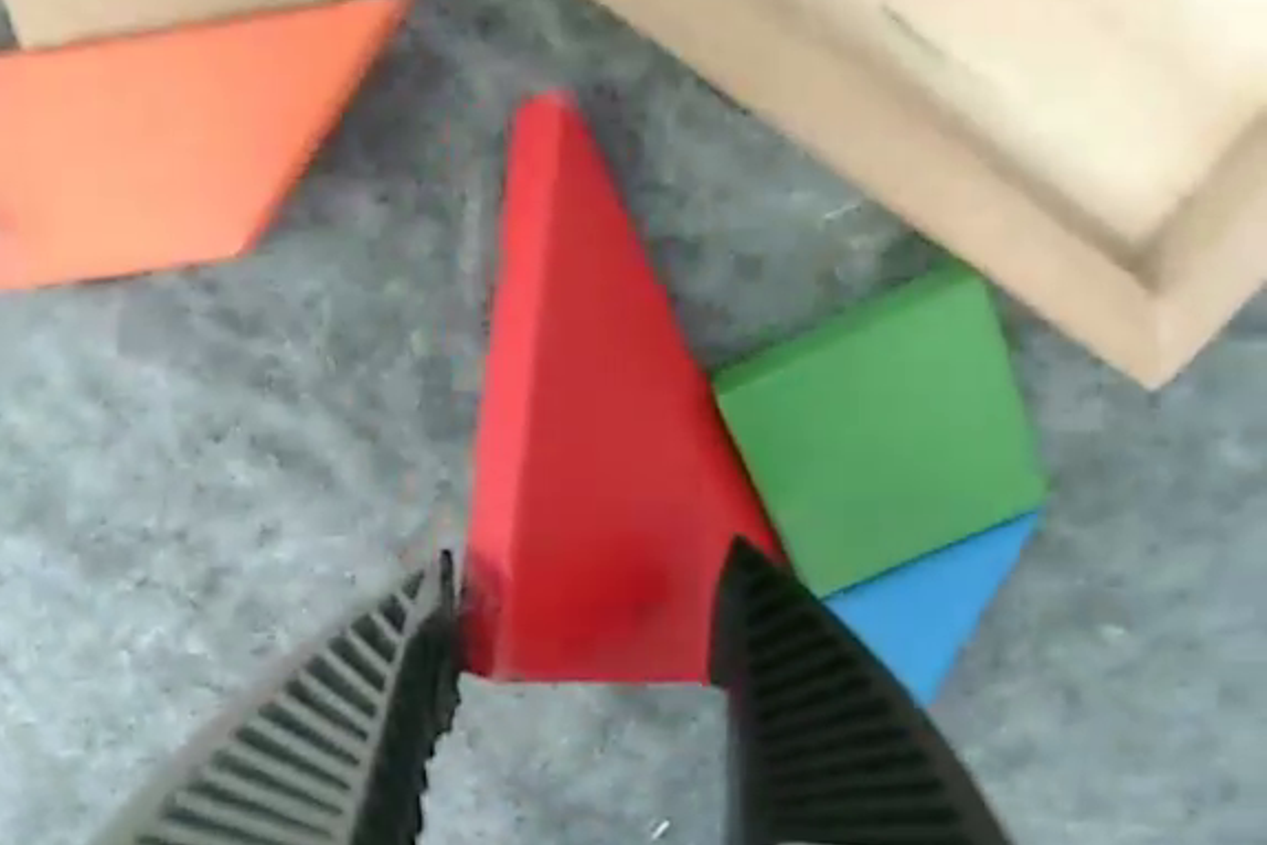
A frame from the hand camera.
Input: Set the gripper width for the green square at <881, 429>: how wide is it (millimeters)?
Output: 36 millimeters.
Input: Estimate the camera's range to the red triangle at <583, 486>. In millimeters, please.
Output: 120 millimeters.
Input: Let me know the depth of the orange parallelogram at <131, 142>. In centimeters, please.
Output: 11.3 centimeters.
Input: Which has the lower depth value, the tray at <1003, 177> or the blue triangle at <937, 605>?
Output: The tray.
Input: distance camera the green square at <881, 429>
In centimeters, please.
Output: 13.3 centimeters.
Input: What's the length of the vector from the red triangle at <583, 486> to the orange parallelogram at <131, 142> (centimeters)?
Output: 6.5 centimeters.
